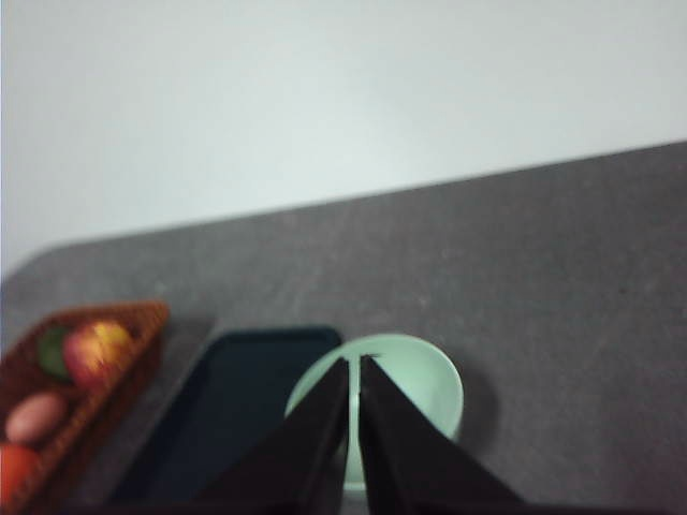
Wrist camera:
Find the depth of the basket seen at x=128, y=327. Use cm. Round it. Approx. 57 centimeters
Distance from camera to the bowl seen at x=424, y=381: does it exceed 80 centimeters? No
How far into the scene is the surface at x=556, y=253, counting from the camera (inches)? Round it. Approx. 21 inches
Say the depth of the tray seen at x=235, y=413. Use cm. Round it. Approx. 46 centimeters
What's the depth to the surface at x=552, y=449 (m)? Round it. Approx. 0.35 meters
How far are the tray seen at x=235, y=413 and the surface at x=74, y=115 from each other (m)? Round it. Approx. 0.63 meters
